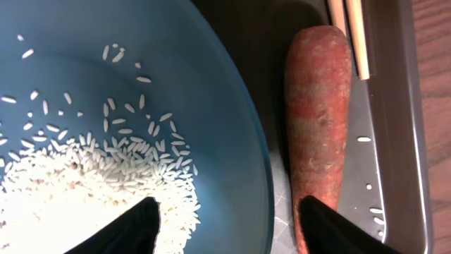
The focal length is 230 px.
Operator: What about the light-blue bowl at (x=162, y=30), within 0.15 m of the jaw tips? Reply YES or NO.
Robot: YES.
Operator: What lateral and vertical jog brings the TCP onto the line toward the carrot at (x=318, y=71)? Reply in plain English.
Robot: Lining the jaws up with the carrot requires a translation of 0.036 m to the right and 0.053 m up.
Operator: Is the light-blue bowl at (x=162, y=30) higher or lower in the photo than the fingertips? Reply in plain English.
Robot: The light-blue bowl at (x=162, y=30) is higher in the photo.
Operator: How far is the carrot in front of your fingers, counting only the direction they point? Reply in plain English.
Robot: Along where the gripper points, the separation between its tips and the carrot is 0.017 m.
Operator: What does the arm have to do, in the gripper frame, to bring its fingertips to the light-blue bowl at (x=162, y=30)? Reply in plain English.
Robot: Measured from the fingertips in the gripper's frame, the light-blue bowl at (x=162, y=30) lies 0.028 m to the left, 0.066 m up and 0.039 m forward.
